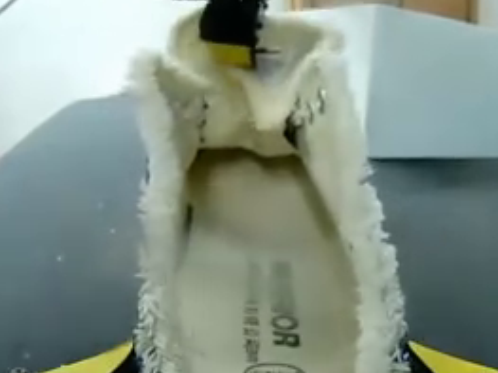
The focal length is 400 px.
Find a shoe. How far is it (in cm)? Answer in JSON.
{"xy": [286, 356], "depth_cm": 11.2}
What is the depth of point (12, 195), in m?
0.261
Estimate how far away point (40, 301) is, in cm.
15.9
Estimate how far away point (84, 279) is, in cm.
17.8
